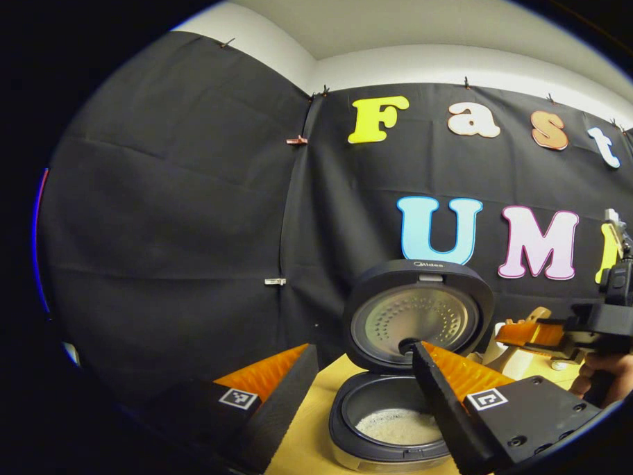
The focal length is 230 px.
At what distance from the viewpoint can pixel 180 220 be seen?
24.43 inches

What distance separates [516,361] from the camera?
0.996 ft

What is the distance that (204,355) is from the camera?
0.652 metres

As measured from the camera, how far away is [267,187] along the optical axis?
91.3cm

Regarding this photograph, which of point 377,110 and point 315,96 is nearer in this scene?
point 377,110

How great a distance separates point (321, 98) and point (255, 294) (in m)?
1.211

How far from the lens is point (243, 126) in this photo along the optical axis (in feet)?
2.520

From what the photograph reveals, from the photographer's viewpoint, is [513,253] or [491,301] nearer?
[491,301]

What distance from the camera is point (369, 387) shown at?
0.978 feet

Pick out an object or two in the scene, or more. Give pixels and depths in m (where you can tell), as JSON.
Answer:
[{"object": "lid", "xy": [416, 317], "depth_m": 0.296}, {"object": "open rice cooker", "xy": [394, 414]}]

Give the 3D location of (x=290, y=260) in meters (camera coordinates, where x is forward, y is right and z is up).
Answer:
(0.987, -0.119, -0.113)

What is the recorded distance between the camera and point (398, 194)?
83.6 centimetres

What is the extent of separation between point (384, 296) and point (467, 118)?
3.294 feet

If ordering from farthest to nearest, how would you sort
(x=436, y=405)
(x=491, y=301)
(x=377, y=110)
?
(x=377, y=110), (x=491, y=301), (x=436, y=405)

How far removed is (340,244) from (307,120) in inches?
30.83

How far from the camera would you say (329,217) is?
949 mm

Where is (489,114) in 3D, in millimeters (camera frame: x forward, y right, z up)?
(636, 747, 673)

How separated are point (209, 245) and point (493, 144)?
1208 millimetres
